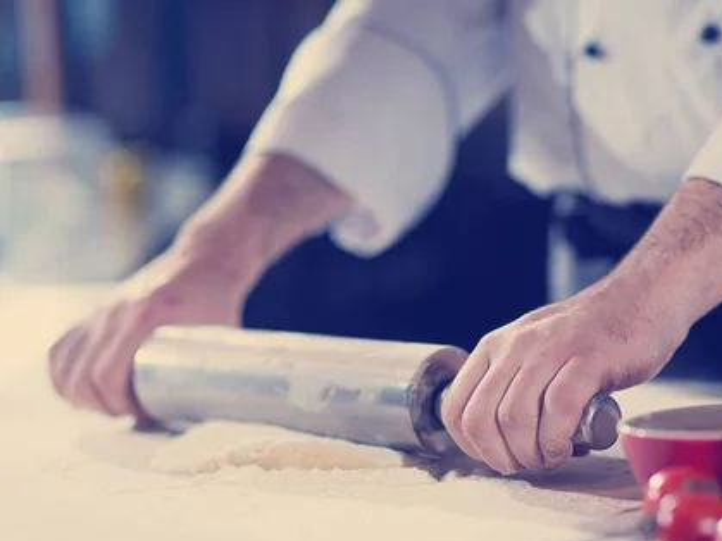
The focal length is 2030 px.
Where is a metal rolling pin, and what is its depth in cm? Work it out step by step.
Pixel: (316, 388)
Edge pixels: (133, 367), (619, 419)
Span in pixels = sqrt((619 - 133)^2 + (419 - 367)^2) = 489 px
Physical span: about 34.8 cm
Depth = focal length * physical span / span in pixels = 2030 * 34.8 / 489 = 144.5 cm
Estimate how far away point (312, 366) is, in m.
1.444
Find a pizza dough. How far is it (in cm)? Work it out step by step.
Pixel: (264, 450)
Edge pixels: (159, 447), (404, 455)
Span in pixels = sqrt((404 - 159)^2 + (455 - 447)^2) = 245 px
Physical span: about 17.2 cm
Depth = focal length * physical span / span in pixels = 2030 * 17.2 / 245 = 142.5 cm
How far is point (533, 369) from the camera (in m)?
1.306
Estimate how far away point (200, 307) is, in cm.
171.4
